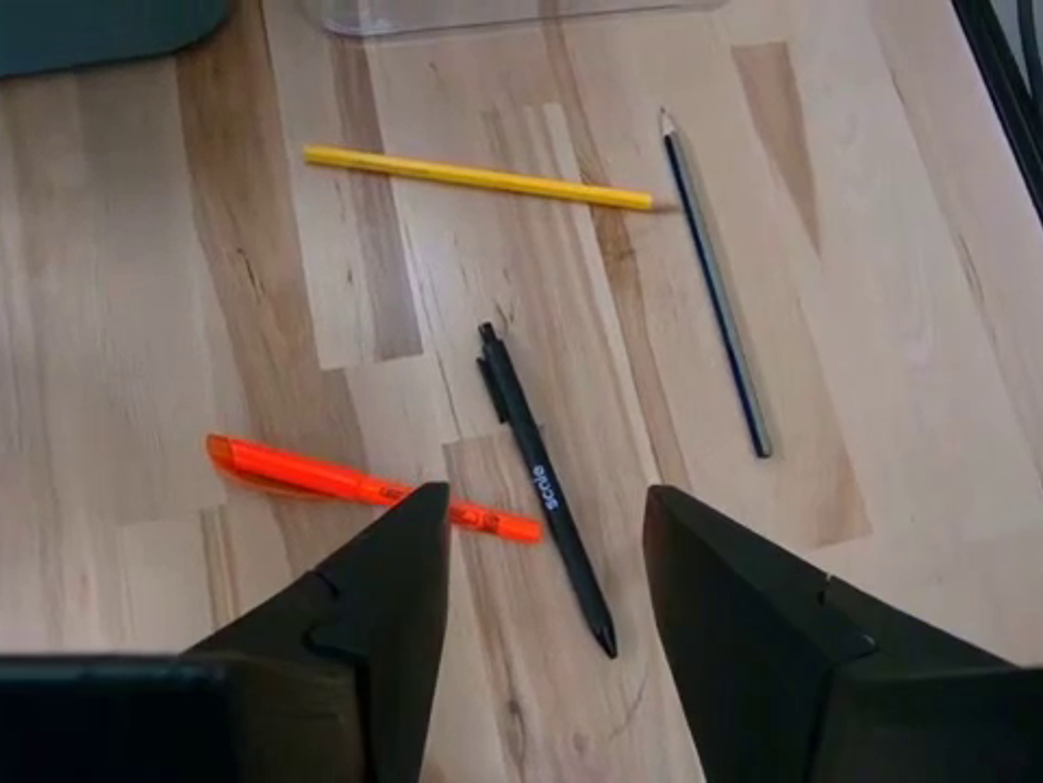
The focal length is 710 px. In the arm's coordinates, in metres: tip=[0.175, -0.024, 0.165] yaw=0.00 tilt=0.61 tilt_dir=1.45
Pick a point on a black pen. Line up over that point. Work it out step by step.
Black pen: pixel (546, 490)
Spot straight below the gripper: (484, 559)
Gap right in the picture ≈ 0.025 m
Gap up in the picture ≈ 0.027 m
Picture right, in the arm's axes = (cos(yaw), sin(yaw)) = (cos(0.00), sin(0.00)) = (1.000, 0.000)
Picture up, in the arm's axes = (-sin(yaw), cos(yaw)) = (0.000, 1.000)
Move = gap right × picture right + gap up × picture up = 0.025 × (1.000, 0.000) + 0.027 × (0.000, 1.000) = (0.025, 0.027) m
Target = tip + move = (0.175, -0.024) + (0.025, 0.027) = (0.200, 0.003) m
Distance to move = √(0.025² + 0.027²) = 0.037 m
Lined up before moving (within 0.02 m)? 0.037 ≥ 0.02, so no
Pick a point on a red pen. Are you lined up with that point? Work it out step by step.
Red pen: pixel (350, 479)
Spot straight below the gripper: (484, 559)
Gap right in the picture ≈ -0.055 m
Gap up in the picture ≈ 0.031 m
Picture right, in the arm's axes = (cos(yaw), sin(yaw)) = (cos(0.00), sin(0.00)) = (1.000, 0.000)
Picture up, in the arm's axes = (-sin(yaw), cos(yaw)) = (0.000, 1.000)
Move = gap right × picture right + gap up × picture up = -0.055 × (1.000, 0.000) + 0.031 × (0.000, 1.000) = (-0.055, 0.031) m
Target = tip + move = (0.175, -0.024) + (-0.055, 0.031) = (0.120, 0.007) m
Distance to move = √((-0.055)² + 0.031²) = 0.063 m
Lined up (within 0.02 m)? 0.063 ≥ 0.02, so no
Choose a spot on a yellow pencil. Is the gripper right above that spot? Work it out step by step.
Yellow pencil: pixel (481, 179)
Spot straight below the gripper: (484, 559)
Gap right in the picture ≈ -0.002 m
Gap up in the picture ≈ 0.169 m
Picture right, in the arm's axes = (cos(yaw), sin(yaw)) = (cos(0.00), sin(0.00)) = (1.000, 0.000)
Picture up, in the arm's axes = (-sin(yaw), cos(yaw)) = (0.000, 1.000)
Move = gap right × picture right + gap up × picture up = -0.002 × (1.000, 0.000) + 0.169 × (0.000, 1.000) = (-0.002, 0.169) m
Target = tip + move = (0.175, -0.024) + (-0.002, 0.169) = (0.173, 0.145) m
Distance to move = √((-0.002)² + 0.169²) = 0.169 m
Lined up (within 0.02 m)? 0.169 ≥ 0.02, so no
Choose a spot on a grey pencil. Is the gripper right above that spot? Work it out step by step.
Grey pencil: pixel (720, 294)
Spot straight below the gripper: (484, 559)
Gap right in the picture ≈ 0.109 m
Gap up in the picture ≈ 0.119 m
Picture right, in the arm's axes = (cos(yaw), sin(yaw)) = (cos(0.00), sin(0.00)) = (1.000, 0.000)
Picture up, in the arm's axes = (-sin(yaw), cos(yaw)) = (0.000, 1.000)
Move = gap right × picture right + gap up × picture up = 0.109 × (1.000, 0.000) + 0.119 × (0.000, 1.000) = (0.109, 0.119) m
Target = tip + move = (0.175, -0.024) + (0.109, 0.119) = (0.284, 0.095) m
Distance to move = √(0.109² + 0.119²) = 0.161 m
Lined up (within 0.02 m)? 0.161 ≥ 0.02, so no
